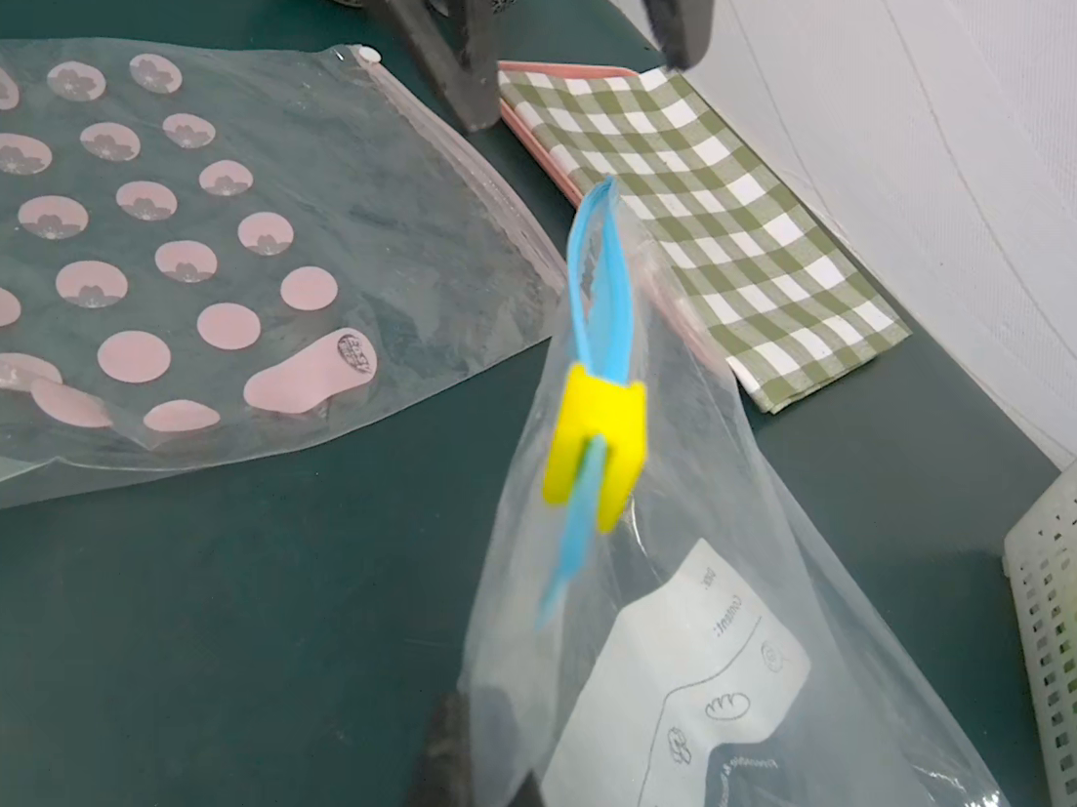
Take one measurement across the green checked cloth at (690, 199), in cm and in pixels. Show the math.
Physical size: about 32.0 cm
Edges: (586, 78), (841, 375)
Apparent size = sqrt((841 - 586)^2 + (375 - 78)^2) = 391 px
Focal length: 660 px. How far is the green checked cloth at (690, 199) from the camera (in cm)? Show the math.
Distance from the camera = focal length * physical size / apparent size = 660 * 32.0 / 391 = 54.0 cm
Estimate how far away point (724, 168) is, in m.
0.602
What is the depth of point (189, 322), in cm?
28.9
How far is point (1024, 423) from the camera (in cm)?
55.2
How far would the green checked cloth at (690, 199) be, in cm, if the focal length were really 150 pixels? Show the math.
Distance from the camera = focal length * physical size / apparent size = 150 * 32.0 / 391 = 12.3 cm
